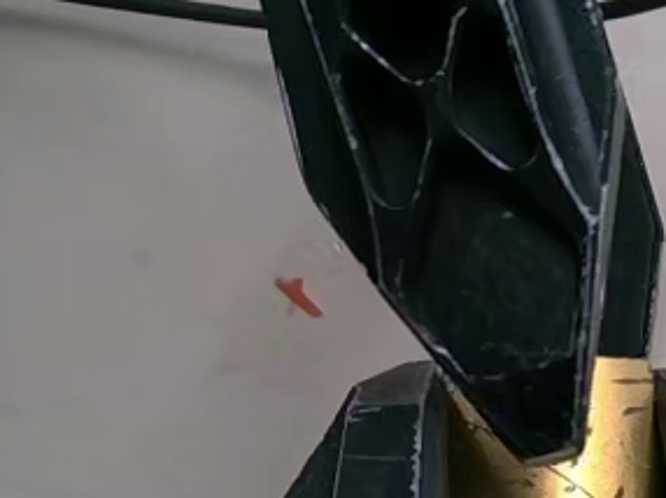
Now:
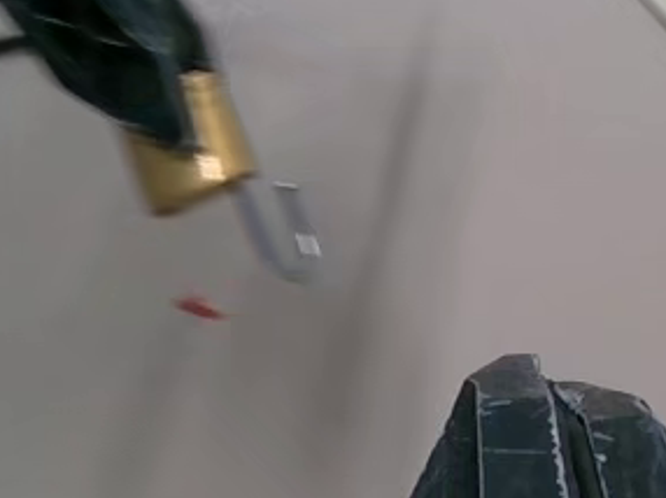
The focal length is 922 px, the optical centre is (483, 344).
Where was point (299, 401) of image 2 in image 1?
hidden
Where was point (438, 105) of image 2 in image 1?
hidden
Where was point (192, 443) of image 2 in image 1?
[250, 462]
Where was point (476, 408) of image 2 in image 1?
on the gripper
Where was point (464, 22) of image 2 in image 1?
[650, 62]
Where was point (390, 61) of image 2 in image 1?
hidden
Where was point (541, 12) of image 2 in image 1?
out of view
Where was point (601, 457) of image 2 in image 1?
on the gripper
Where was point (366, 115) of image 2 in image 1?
hidden
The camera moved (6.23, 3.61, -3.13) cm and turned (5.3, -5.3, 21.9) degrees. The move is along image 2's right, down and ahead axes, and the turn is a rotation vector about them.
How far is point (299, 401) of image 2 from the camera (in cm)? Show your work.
Same point in image 1: hidden, so can't triangulate
Depth ≈ 26.1 cm
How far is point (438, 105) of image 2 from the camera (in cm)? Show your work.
Same point in image 1: hidden, so can't triangulate
Depth ≈ 34.1 cm
